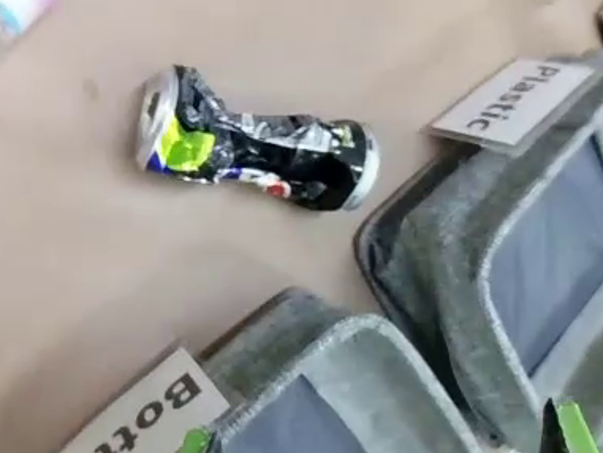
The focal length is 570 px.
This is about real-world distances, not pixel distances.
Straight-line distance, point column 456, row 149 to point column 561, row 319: 18.1 cm.
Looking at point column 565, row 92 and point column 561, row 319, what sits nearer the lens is point column 565, row 92.
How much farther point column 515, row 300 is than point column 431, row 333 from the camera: 6.4 cm.
